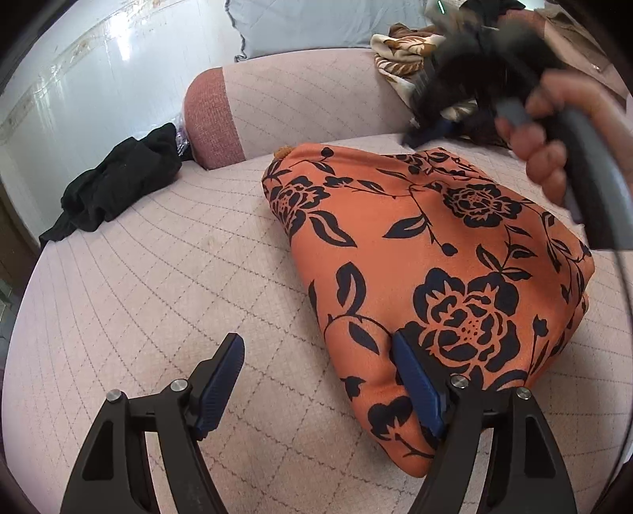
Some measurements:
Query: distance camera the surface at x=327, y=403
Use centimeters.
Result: About 12.1 centimeters.
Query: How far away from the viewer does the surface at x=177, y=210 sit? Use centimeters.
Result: About 27.1 centimeters.
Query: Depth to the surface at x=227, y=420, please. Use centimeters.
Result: About 11.4 centimeters.
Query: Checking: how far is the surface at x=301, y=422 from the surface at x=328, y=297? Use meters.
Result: About 0.071 meters.
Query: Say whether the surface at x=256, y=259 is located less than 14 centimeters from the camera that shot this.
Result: No.
